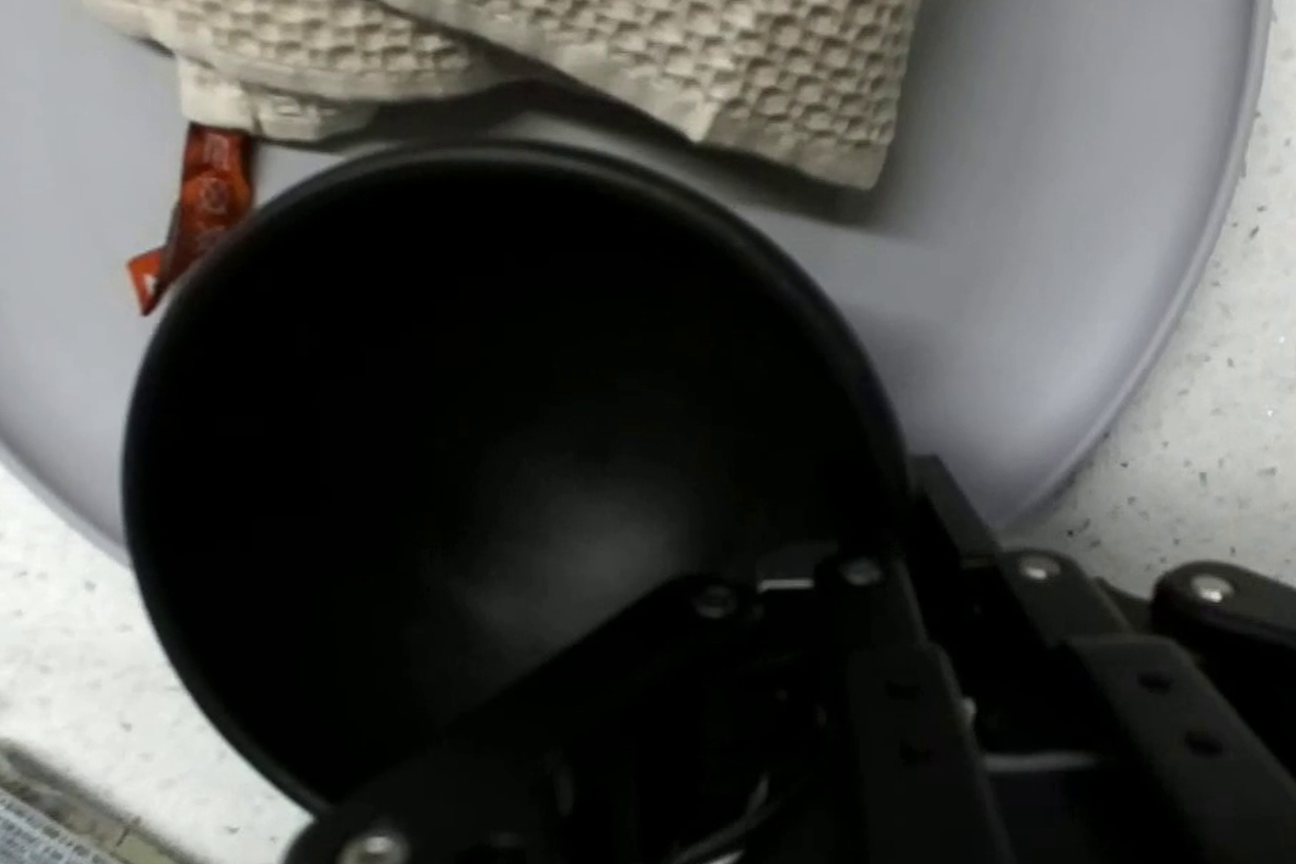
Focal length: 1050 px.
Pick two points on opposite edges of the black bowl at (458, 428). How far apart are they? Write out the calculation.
Real size ≈ 10.4 cm
Edges: (139, 580), (790, 262)
Apparent size = √((790 - 139)² + (580 - 262)²) = 725 px
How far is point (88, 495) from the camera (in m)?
0.21
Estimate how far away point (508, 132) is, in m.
0.21
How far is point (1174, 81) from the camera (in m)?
0.21
